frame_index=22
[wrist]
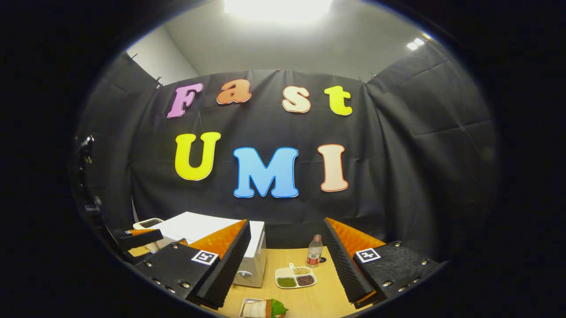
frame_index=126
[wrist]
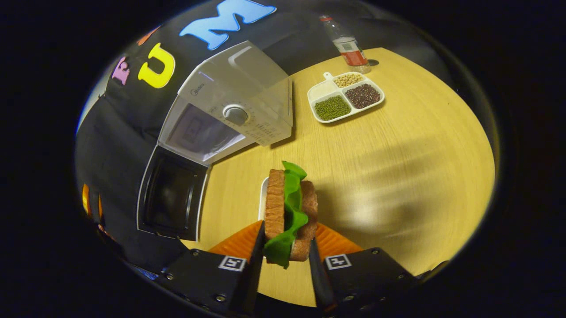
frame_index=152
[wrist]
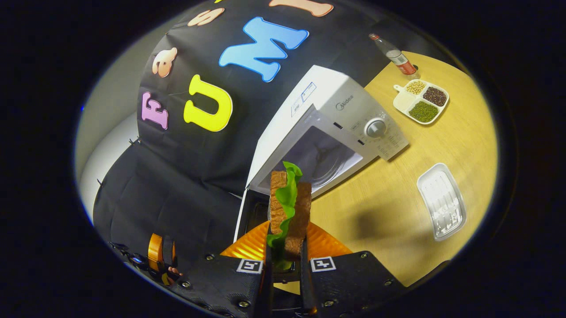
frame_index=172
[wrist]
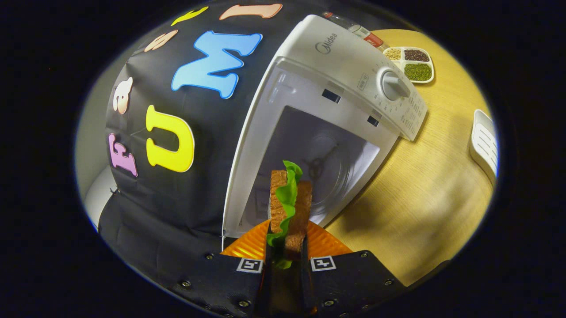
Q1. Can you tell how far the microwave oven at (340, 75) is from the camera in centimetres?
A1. ~9.2 cm

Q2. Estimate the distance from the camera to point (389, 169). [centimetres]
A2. ~20.9 cm

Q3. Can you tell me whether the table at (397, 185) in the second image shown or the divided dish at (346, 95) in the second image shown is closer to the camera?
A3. the table

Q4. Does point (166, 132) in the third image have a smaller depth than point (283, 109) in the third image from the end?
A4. no

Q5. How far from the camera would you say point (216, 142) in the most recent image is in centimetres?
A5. ~50.0 cm

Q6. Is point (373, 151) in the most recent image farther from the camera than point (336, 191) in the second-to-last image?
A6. no

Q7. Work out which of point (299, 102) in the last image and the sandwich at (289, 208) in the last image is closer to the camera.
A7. the sandwich at (289, 208) in the last image

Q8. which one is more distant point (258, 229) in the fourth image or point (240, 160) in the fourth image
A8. point (240, 160) in the fourth image

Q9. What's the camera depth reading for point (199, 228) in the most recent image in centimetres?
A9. ~67.2 cm

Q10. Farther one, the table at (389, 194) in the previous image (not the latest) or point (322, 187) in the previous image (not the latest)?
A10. point (322, 187) in the previous image (not the latest)

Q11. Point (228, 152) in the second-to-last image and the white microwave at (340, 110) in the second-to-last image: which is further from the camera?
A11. point (228, 152) in the second-to-last image

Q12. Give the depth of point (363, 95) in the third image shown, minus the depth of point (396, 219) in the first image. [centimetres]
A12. -38.1 cm

